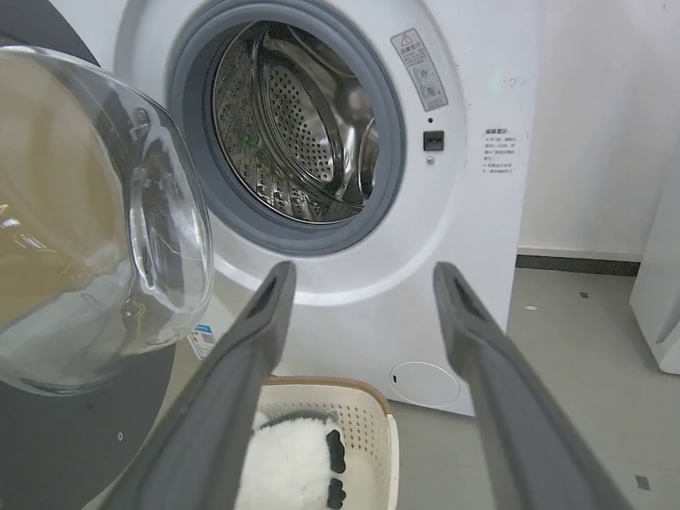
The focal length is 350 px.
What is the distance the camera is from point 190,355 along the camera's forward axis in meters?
0.804

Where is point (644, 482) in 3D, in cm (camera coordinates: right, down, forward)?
(43.8, 32.9, 46.1)

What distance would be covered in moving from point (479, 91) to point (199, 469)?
36.1cm

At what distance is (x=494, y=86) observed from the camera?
1.032 feet

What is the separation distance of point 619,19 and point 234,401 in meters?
0.908

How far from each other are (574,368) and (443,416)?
10.98 inches

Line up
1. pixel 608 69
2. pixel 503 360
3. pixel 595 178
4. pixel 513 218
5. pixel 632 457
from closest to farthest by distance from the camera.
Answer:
pixel 503 360
pixel 513 218
pixel 632 457
pixel 608 69
pixel 595 178

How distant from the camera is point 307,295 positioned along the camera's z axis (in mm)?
562

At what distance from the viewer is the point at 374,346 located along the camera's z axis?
21.91 inches

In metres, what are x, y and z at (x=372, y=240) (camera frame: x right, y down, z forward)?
(0.046, -0.021, 0.476)

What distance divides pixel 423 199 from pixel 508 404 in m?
0.377

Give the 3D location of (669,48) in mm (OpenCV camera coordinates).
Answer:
(624, -393, 598)

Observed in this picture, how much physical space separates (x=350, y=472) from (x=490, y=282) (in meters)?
0.355

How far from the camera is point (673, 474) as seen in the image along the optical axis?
45.9cm

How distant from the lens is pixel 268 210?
611mm

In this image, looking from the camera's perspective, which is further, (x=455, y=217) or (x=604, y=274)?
(x=604, y=274)

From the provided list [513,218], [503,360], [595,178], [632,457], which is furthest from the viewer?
[595,178]

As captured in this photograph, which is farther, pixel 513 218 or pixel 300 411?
pixel 300 411

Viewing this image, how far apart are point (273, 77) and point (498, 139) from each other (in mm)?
625

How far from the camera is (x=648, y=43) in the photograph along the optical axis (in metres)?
0.606

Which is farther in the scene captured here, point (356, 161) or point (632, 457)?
point (356, 161)

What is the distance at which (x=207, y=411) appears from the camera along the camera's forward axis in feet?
0.215

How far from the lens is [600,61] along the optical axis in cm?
65.2
